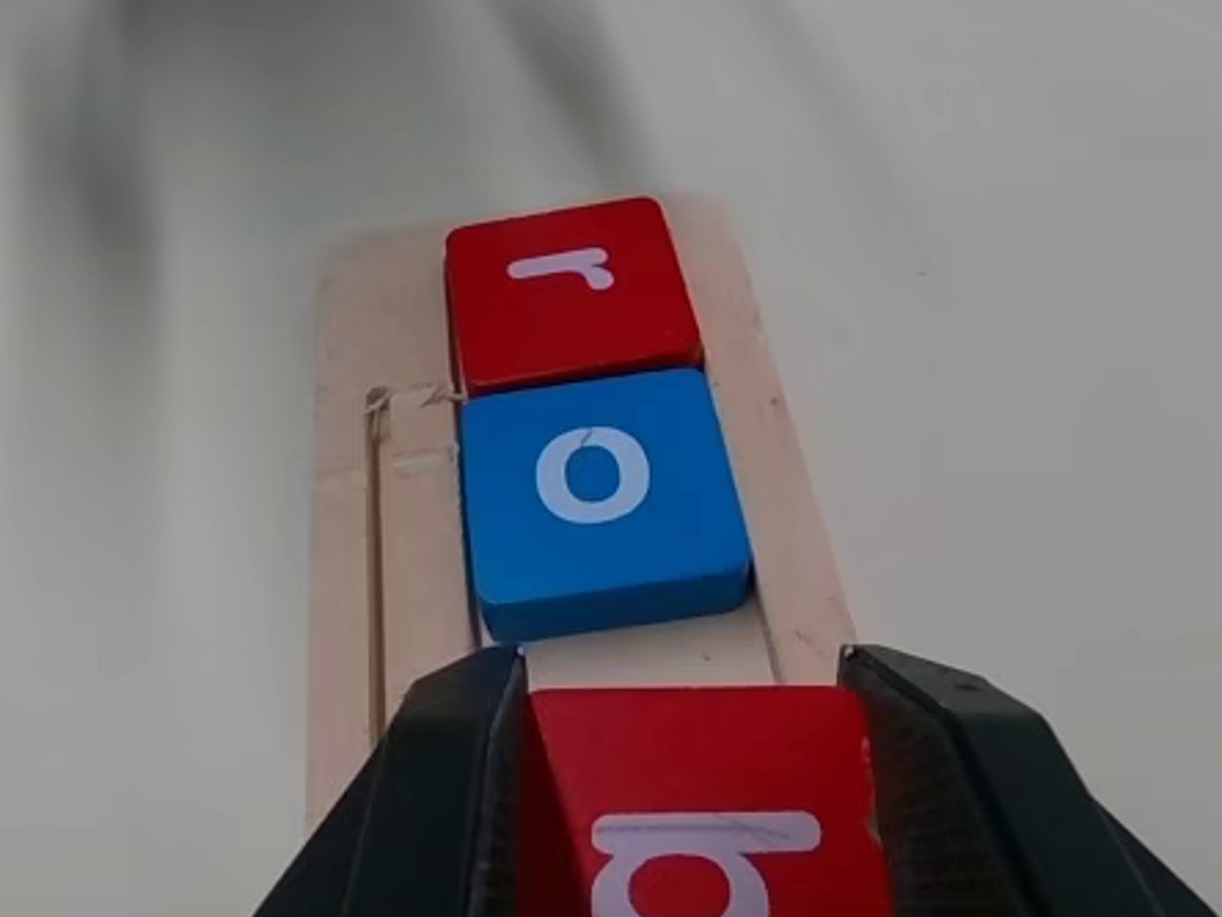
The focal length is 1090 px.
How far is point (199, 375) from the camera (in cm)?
16.1
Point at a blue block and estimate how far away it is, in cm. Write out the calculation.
Position in the image: (601, 497)
Endpoints: (467, 523), (732, 485)
Span in the image = √((732 − 467)² + (523 − 485)²) = 268 px
True span ≈ 3.2 cm
Distance from the camera = focal length × true span / span in the image = 1090 × 3.2 / 268 = 13.0 cm
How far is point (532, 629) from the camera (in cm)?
12.9
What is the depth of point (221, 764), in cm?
13.0
